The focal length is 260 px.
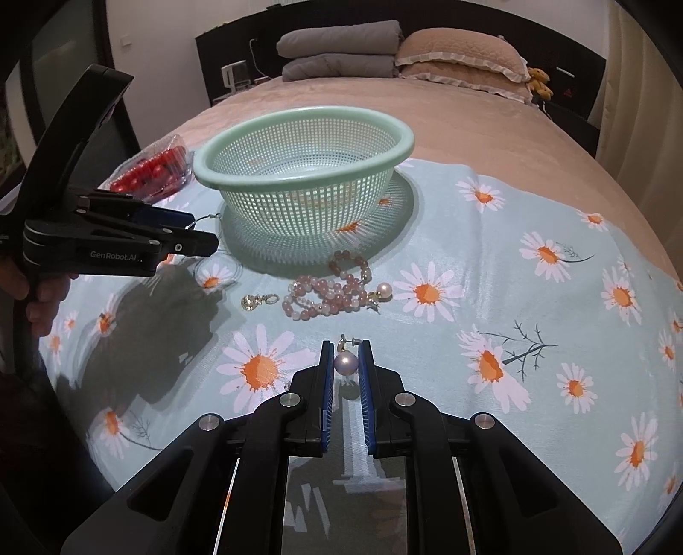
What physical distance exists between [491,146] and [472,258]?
0.30 m

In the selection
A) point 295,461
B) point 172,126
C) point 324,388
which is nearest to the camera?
point 324,388

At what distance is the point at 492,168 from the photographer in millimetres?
303

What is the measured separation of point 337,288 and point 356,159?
19.1 cm

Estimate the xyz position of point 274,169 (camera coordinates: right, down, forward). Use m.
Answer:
(-0.085, -0.148, 0.310)

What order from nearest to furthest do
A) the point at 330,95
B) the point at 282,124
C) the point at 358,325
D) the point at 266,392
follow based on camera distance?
the point at 266,392 < the point at 358,325 < the point at 282,124 < the point at 330,95

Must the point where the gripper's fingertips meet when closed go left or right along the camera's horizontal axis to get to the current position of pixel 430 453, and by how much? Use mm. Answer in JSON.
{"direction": "right", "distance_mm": 21}

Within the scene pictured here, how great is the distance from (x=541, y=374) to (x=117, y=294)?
14.97 inches

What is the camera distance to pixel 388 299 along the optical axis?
19.2cm

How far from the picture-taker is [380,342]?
168 mm

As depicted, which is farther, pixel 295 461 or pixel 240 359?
pixel 240 359

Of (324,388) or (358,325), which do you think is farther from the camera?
(358,325)

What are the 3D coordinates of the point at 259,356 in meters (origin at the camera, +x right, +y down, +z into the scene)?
(-0.053, 0.048, 0.162)

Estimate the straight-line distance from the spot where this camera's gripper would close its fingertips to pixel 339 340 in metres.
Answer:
0.04

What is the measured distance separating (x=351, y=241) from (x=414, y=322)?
0.09 m

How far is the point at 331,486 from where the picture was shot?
11.1 centimetres

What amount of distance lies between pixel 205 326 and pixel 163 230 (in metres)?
0.08

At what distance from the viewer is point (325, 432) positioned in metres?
0.07

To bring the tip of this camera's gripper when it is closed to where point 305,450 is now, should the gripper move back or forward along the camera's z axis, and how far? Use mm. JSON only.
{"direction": "back", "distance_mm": 67}

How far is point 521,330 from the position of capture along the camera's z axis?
0.16 metres

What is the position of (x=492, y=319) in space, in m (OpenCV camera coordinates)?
(0.113, 0.026, 0.170)

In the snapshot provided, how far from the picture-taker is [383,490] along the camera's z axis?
4.22 inches

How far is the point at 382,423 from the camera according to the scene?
0.07m

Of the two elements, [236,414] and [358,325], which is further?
[358,325]

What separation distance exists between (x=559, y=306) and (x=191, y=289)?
1.037 feet

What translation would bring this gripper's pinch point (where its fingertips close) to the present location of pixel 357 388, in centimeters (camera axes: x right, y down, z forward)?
(0.9, 2.5, 1.8)

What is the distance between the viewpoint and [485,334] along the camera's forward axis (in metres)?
0.16
